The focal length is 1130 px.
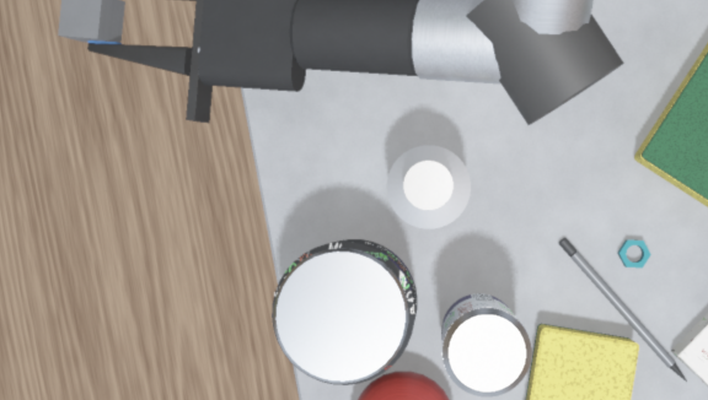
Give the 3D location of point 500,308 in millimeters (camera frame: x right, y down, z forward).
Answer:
(89, 66, 680)

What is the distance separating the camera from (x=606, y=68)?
60.9 cm

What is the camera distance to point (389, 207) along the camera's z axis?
2.636 ft

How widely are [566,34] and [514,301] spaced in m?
0.249

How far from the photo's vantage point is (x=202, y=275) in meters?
1.680

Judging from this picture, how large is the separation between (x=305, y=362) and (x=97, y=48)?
0.779ft

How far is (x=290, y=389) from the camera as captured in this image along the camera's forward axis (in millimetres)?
1668

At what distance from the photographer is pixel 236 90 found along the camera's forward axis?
168.1 cm

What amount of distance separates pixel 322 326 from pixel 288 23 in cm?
18.3

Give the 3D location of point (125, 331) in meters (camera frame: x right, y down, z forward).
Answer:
(-0.335, 0.194, 1.687)

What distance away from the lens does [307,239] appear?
80.7 cm

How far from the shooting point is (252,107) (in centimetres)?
81.2

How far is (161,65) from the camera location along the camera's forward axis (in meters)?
0.697

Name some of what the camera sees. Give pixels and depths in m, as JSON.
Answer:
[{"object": "pen", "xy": [620, 306], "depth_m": 0.784}, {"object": "can", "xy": [484, 346], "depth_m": 0.664}]
